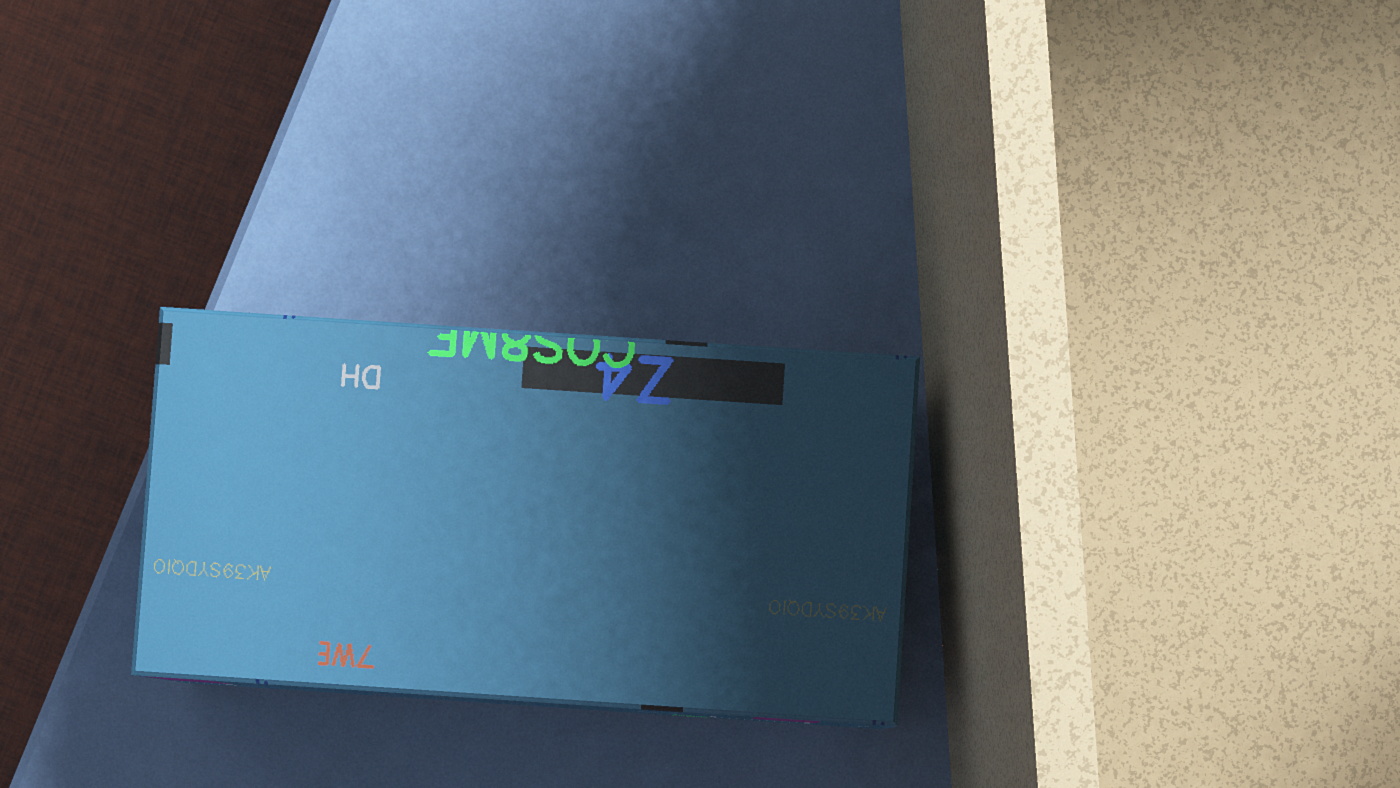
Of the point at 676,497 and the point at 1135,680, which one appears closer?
the point at 676,497

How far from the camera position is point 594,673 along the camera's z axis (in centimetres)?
71.0

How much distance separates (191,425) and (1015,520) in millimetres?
192

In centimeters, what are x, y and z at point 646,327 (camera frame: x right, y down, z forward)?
(-1.0, -1.3, 79.2)

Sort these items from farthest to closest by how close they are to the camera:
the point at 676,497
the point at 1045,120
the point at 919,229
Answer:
the point at 919,229
the point at 676,497
the point at 1045,120

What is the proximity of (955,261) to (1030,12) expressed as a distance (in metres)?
0.105

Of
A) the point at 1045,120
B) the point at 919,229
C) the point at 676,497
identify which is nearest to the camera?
the point at 1045,120

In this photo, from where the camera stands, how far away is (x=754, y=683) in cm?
71.0

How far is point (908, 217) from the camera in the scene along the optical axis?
793mm

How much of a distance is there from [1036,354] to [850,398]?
0.479 ft

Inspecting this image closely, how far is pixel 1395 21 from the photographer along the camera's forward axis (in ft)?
2.601

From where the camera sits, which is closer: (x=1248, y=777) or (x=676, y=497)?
(x=676, y=497)

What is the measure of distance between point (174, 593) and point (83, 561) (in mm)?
767

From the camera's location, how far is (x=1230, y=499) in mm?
785

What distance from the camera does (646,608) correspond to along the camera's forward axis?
27.99 inches

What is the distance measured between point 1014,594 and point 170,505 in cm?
18.6

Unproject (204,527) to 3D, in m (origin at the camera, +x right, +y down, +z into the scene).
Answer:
(-0.086, 0.023, 0.713)

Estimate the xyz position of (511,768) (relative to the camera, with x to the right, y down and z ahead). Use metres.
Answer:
(-0.036, 0.071, 0.784)

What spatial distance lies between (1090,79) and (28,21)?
2.510 ft

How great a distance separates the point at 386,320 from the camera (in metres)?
0.792

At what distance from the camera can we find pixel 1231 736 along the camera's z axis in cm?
78.1

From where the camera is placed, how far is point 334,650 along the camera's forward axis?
711mm
